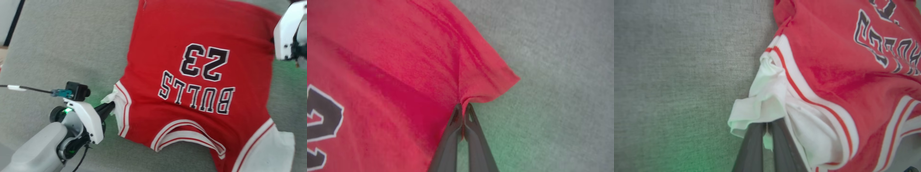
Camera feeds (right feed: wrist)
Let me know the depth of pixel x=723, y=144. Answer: 0.09 meters
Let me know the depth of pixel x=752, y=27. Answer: 0.10 meters
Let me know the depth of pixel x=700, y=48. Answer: 0.08 meters
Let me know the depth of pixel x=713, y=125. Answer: 0.08 meters
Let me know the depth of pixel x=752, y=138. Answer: 0.07 meters
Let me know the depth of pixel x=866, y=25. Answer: 0.13 meters
